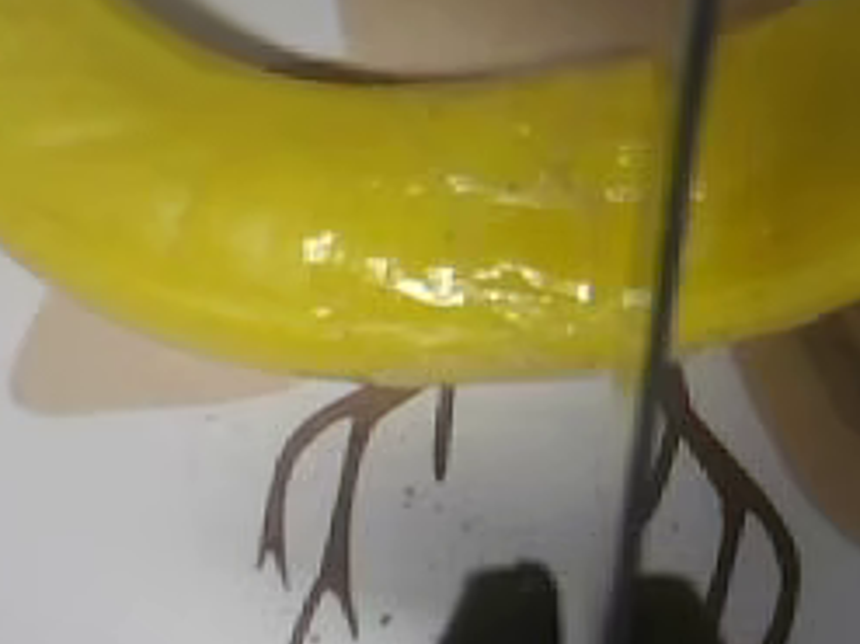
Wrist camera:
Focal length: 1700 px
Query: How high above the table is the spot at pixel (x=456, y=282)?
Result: Measured up from the table, the spot at pixel (x=456, y=282) is at 1.3 inches.
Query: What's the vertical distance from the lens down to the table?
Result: The lens's height over the table is 8.7 inches.
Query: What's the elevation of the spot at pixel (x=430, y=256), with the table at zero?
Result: The spot at pixel (x=430, y=256) is 1.3 inches above the table.
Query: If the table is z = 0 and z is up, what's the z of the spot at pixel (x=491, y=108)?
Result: The spot at pixel (x=491, y=108) is 1.2 inches above the table.
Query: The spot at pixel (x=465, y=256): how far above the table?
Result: The spot at pixel (x=465, y=256) is 1.3 inches above the table.
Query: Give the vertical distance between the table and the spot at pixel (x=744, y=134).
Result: The spot at pixel (x=744, y=134) is 1.3 inches above the table.
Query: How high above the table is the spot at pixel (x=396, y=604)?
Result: Relative to the table, the height of the spot at pixel (x=396, y=604) is 0.0 inches.
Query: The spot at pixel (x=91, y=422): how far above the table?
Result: Measured up from the table, the spot at pixel (x=91, y=422) is at 0.0 inches.
